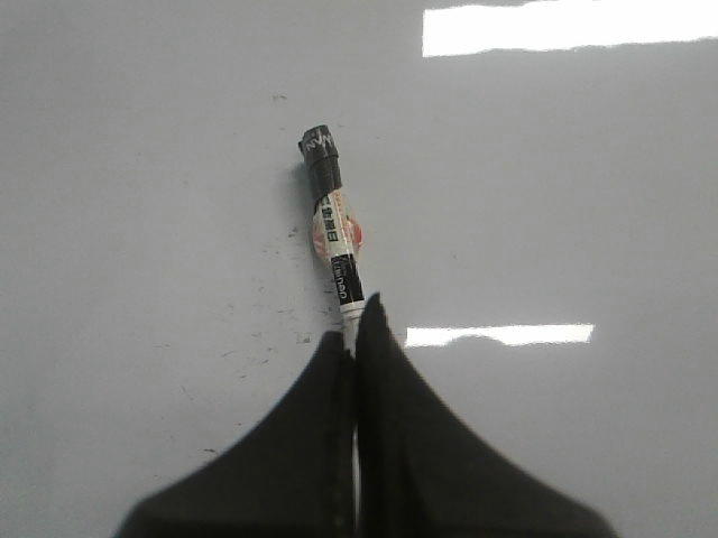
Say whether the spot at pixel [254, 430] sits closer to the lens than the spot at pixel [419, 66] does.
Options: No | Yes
Yes
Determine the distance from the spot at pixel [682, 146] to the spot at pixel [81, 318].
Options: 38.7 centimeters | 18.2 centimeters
38.7 centimeters
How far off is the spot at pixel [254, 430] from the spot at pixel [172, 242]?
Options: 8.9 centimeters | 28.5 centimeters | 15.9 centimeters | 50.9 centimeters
28.5 centimeters
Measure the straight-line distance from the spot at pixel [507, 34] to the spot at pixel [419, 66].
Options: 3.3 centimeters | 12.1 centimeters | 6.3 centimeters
6.3 centimeters
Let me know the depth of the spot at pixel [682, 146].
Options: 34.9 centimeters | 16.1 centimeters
34.9 centimeters
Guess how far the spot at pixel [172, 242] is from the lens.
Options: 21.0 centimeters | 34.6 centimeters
34.6 centimeters
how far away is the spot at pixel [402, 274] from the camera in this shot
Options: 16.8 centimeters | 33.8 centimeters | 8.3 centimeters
33.8 centimeters
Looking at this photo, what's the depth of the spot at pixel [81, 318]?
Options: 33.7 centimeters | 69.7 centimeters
33.7 centimeters
